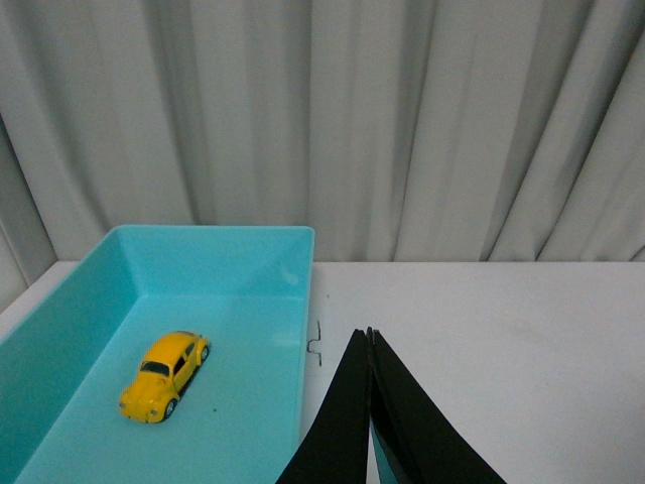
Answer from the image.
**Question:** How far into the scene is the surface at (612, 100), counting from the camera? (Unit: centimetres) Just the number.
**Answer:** 47.8

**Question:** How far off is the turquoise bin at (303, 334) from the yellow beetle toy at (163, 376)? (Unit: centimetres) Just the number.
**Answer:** 14.5

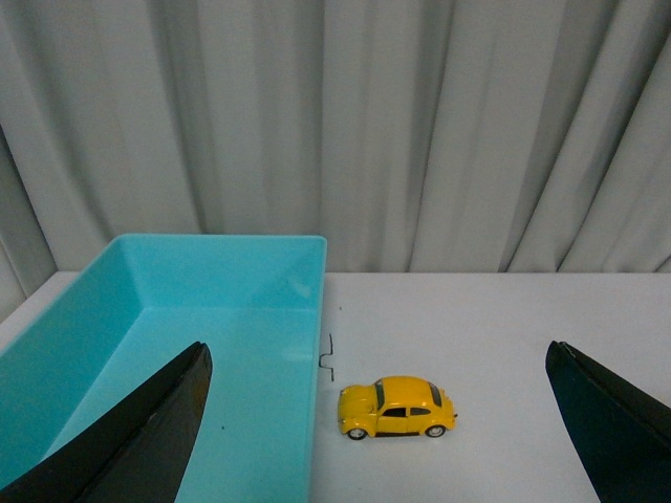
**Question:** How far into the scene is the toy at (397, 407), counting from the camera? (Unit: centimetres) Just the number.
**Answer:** 35.7

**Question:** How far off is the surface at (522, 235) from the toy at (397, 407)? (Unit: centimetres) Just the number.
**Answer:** 33.8

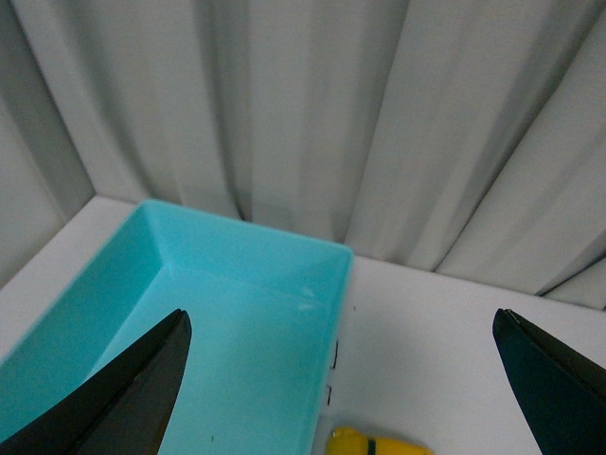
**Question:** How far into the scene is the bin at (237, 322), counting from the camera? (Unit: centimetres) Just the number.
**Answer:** 43.5

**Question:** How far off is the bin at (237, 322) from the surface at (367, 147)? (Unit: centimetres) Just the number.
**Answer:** 24.3

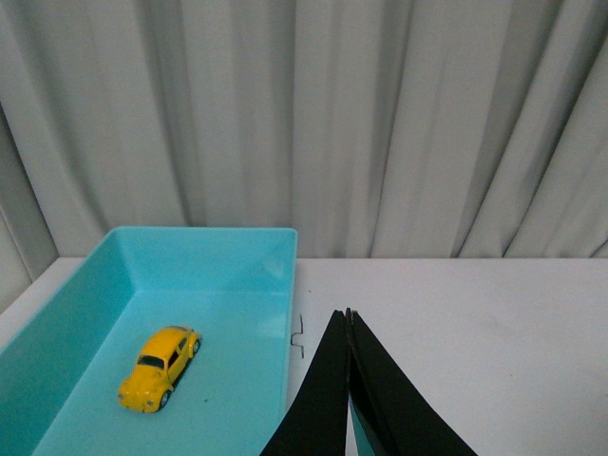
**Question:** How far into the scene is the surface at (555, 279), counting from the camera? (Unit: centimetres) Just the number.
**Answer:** 57.1

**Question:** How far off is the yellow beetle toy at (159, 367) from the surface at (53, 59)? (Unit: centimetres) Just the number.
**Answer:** 37.6

